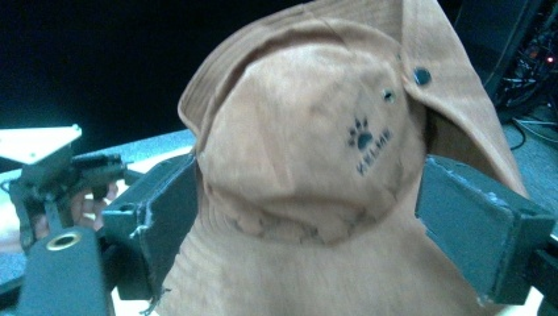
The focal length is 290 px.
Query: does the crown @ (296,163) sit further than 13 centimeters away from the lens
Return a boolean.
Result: True
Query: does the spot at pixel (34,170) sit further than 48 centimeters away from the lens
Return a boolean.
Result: False
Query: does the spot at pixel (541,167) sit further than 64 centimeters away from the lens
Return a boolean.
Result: True
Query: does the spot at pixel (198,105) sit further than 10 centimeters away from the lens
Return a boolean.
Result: True
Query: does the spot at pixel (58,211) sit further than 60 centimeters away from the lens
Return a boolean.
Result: False
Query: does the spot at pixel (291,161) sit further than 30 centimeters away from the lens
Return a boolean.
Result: False
